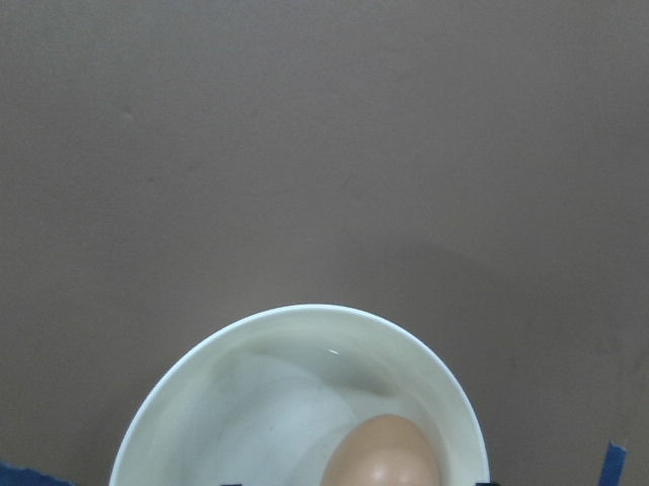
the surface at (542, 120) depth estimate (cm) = 22.4
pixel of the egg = (383, 458)
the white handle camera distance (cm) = No white handle visible.
